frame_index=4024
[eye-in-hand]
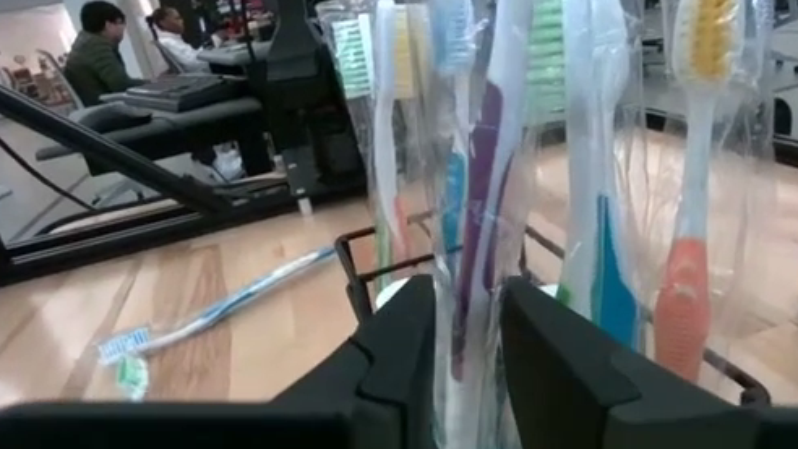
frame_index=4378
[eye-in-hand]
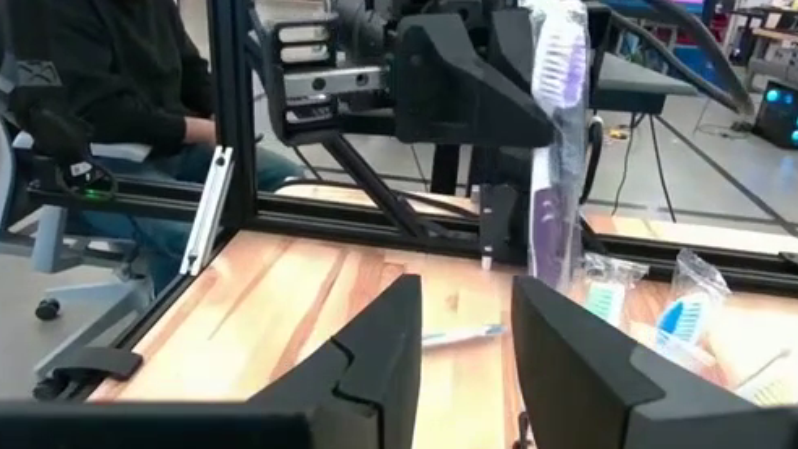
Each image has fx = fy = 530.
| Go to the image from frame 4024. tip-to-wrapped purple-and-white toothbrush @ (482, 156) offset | 0 cm right / 3 cm up / 1 cm forward |
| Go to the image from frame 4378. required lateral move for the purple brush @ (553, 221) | right |
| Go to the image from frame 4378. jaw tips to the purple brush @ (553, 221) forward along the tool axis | 9 cm |
